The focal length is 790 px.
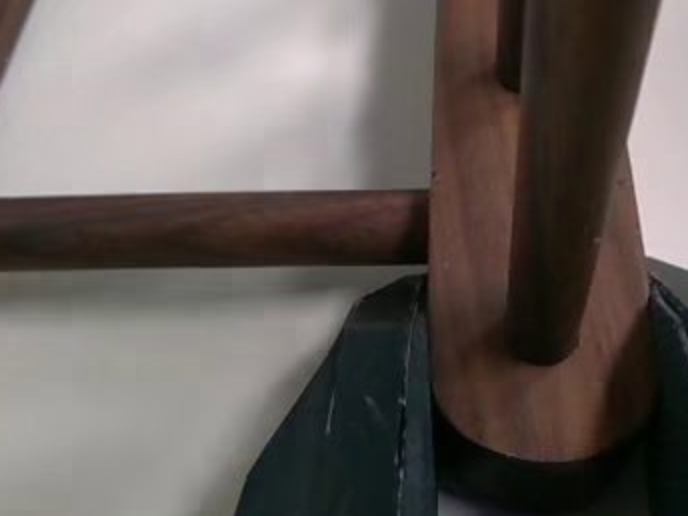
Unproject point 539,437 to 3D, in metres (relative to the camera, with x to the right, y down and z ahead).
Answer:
(0.019, 0.017, 0.075)

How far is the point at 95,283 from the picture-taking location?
11.7cm

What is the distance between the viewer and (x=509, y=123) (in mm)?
97

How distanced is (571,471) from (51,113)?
0.345 feet

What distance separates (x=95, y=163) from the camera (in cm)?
13.1

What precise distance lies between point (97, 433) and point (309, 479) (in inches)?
1.89

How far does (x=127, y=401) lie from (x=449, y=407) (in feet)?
0.15

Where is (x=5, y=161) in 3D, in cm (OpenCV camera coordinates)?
(-5.3, -1.6, 13.4)

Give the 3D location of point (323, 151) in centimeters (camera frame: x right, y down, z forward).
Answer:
(-0.3, -1.7, 12.3)

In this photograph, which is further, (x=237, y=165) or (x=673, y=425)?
(x=237, y=165)

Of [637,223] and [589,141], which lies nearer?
[589,141]

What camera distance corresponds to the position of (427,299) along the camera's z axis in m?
0.09

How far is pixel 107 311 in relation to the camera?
0.375ft

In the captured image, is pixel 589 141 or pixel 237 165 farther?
pixel 237 165

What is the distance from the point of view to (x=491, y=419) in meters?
0.08

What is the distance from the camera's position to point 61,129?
0.448ft

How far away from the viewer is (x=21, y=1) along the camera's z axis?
0.497ft

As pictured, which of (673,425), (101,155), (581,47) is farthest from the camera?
(101,155)

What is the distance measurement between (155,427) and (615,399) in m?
0.06

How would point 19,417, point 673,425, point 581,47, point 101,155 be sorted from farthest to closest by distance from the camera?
1. point 101,155
2. point 19,417
3. point 673,425
4. point 581,47

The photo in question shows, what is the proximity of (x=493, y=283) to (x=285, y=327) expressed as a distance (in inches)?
1.31

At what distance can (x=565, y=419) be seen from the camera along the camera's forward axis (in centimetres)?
7.6

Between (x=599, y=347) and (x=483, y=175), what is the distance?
2.6cm
